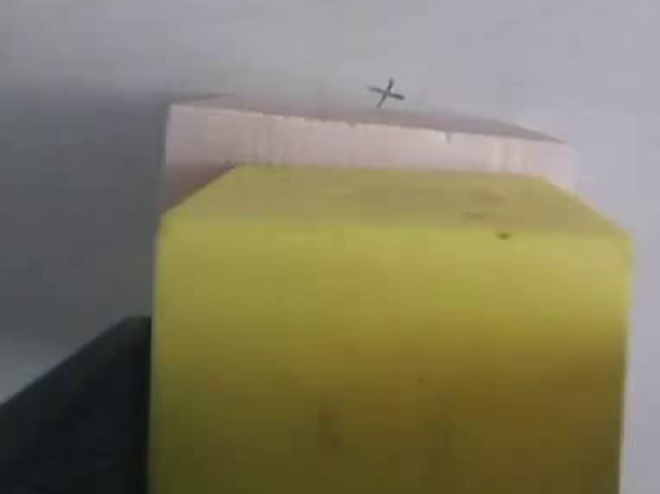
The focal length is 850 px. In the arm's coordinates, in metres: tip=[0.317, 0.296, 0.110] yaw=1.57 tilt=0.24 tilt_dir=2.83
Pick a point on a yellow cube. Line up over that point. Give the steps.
Yellow cube: pixel (389, 348)
Where the gripper would land: (464, 377)
Offset right in the picture ~ -0.011 m
Offset up in the picture ~ 0.010 m
Picture right, in the arm's axes = (cos(yaw), sin(yaw)) = (cos(1.57), sin(1.57)) = (0.001, 1.000)
Picture up, in the arm's axes = (-sin(yaw), cos(yaw)) = (-1.000, 0.001)
Move = offset right * picture right + offset up * picture up = -0.011 * (0.001, 1.000) + 0.010 * (-1.000, 0.001) = (-0.010, -0.011) m
Goal = tip + move = (0.317, 0.296) + (-0.010, -0.011) = (0.307, 0.285) m
Length of the move = sqrt((-0.010)**2 + (-0.011)**2) = 0.015 m
Lined up before moving (within 0.02 m)? 0.015 < 0.02, so yes
